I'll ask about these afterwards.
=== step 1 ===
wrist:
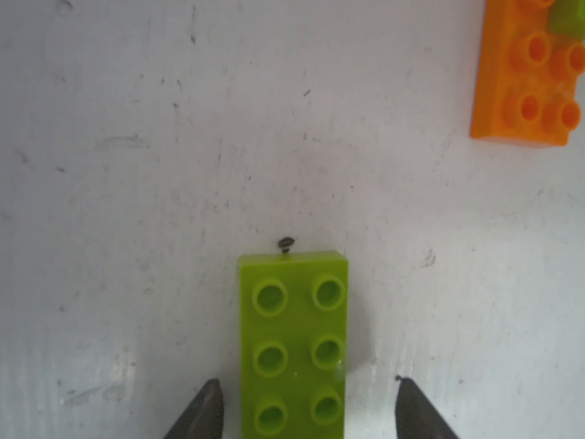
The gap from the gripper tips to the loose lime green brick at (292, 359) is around 14 millimeters.
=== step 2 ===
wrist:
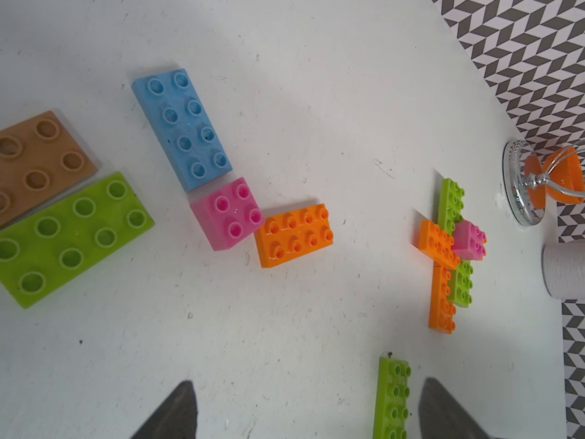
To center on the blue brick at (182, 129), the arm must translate left.
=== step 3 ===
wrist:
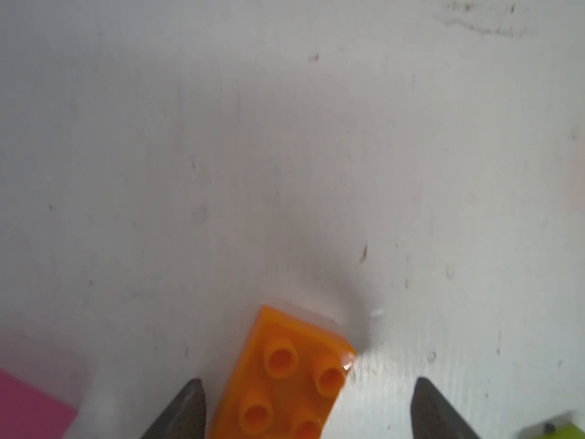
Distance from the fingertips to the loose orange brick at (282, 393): 6 millimeters.
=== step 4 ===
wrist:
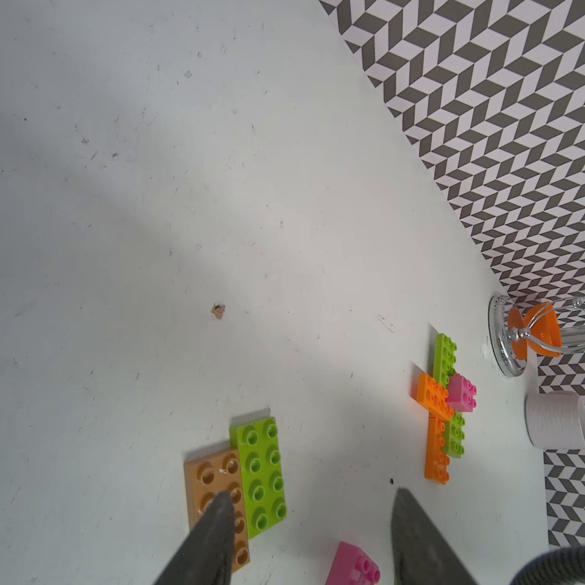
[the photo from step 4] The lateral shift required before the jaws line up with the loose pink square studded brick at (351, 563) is 45 millimeters to the right.
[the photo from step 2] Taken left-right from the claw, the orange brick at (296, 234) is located 6 millimeters to the right.
